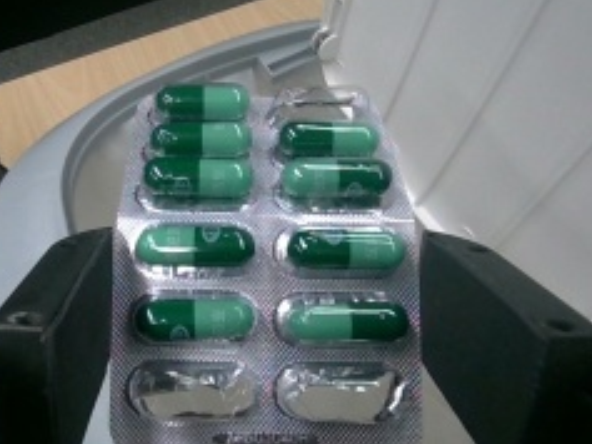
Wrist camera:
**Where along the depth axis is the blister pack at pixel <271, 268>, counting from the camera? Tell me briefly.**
8.6 cm from the camera.

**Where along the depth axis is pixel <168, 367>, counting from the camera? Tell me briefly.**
8.0 cm from the camera.

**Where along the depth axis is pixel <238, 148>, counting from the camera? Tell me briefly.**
9.4 cm from the camera.

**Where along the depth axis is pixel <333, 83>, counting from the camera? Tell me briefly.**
23.9 cm from the camera.

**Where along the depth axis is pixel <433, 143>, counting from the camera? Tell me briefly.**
20.5 cm from the camera.

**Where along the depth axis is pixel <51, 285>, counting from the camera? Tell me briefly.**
6.9 cm from the camera.

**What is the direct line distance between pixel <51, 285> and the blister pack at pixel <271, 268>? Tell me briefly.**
~3.3 cm

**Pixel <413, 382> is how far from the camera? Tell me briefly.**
The depth is 8.7 cm.

